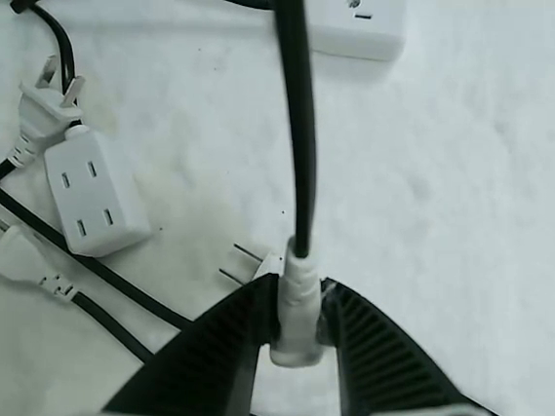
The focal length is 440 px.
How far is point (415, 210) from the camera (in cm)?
19.6
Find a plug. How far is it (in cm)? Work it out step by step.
Location: (294, 330)
Endpoints: (277, 302), (321, 302)
Span in the image = 321 − 277 = 44 px
Actual span ≈ 1.2 cm
Depth = focal length × actual span / span in the image = 440 × 1.2 / 44 = 12.0 cm
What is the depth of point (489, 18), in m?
0.202
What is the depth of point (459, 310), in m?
0.192
